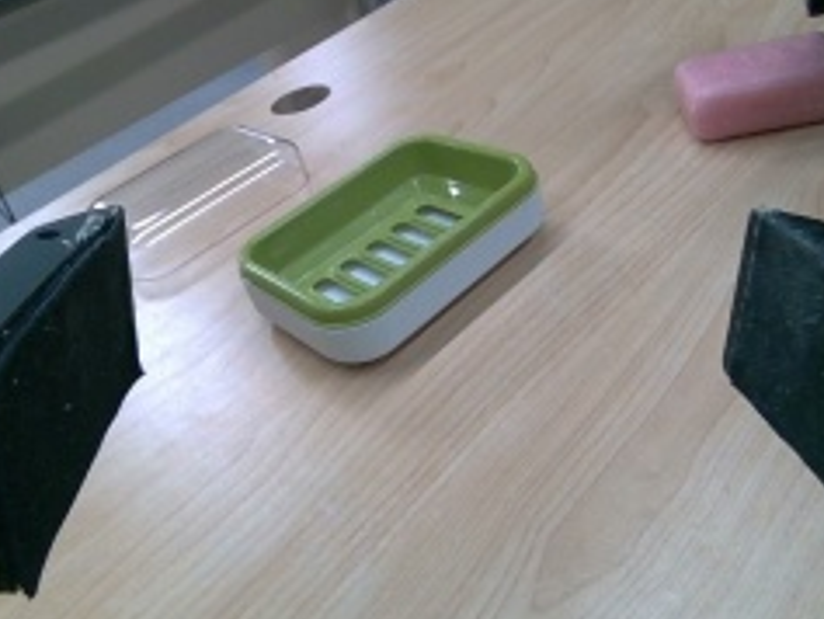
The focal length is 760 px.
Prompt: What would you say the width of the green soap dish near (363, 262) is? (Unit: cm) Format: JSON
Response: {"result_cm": 13.3}

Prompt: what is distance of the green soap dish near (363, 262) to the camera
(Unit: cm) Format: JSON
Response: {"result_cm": 36.8}

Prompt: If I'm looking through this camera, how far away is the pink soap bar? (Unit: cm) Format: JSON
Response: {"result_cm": 36.1}

